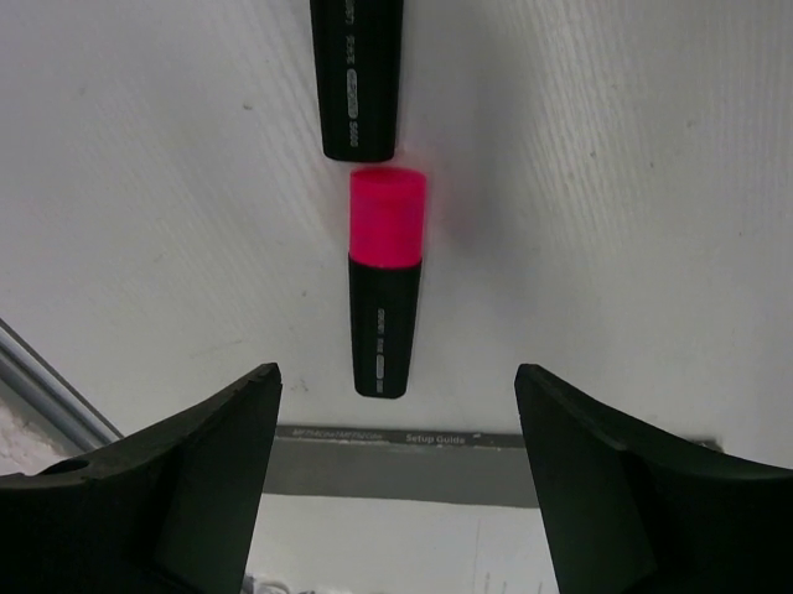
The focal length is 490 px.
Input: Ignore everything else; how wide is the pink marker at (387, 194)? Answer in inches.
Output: About 1.0 in across.
